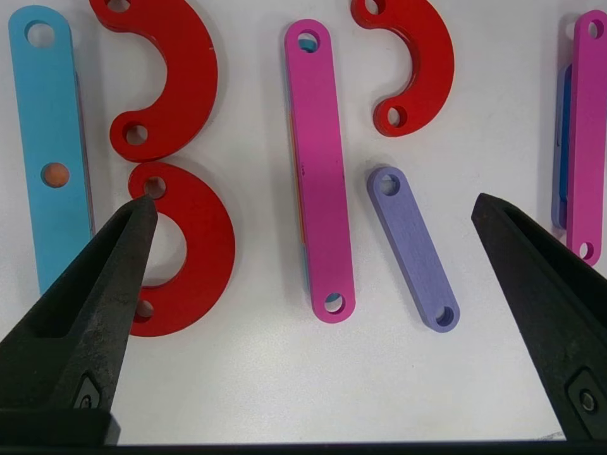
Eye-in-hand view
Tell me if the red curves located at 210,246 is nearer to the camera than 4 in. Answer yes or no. No.
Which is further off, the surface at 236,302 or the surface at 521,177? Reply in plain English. Comparing the surface at 521,177 and the surface at 236,302, the more distant object is the surface at 521,177.
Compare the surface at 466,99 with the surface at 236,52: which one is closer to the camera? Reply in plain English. Of the surface at 466,99 and the surface at 236,52, the lower depth value goes to the surface at 236,52.
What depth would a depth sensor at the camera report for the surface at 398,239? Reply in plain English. The depth of the surface at 398,239 is 7.6 in.
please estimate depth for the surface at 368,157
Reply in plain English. Along the camera's viewing axis, the surface at 368,157 is 7.6 in out.
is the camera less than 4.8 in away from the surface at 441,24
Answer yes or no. No.
